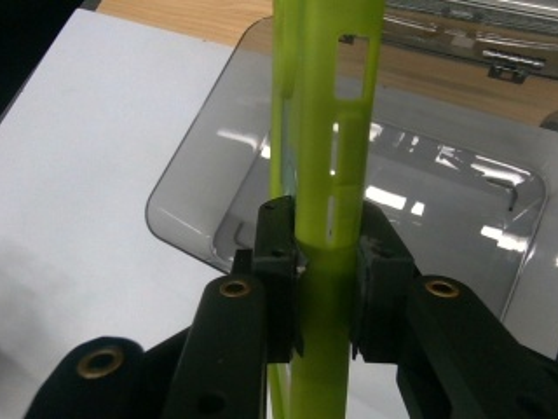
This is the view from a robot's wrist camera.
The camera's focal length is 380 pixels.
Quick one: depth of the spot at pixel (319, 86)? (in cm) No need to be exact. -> 7 centimeters
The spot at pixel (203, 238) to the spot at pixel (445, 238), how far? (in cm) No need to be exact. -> 20 centimeters
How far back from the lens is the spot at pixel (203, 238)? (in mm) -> 330 millimeters
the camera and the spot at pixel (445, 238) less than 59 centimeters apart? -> yes
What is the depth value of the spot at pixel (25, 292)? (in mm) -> 360 millimeters
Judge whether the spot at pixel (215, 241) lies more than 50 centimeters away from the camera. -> no
